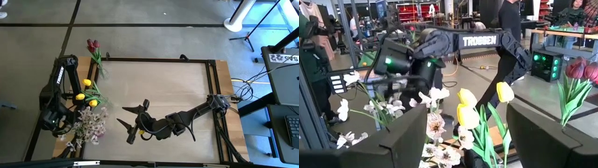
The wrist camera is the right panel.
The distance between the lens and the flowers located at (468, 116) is 30.8cm.
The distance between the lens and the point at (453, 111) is 244.2cm.
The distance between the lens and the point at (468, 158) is 55.0cm.
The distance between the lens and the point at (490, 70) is 375.7cm.
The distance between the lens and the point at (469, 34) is 42.1cm.
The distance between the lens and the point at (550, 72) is 308.7cm.
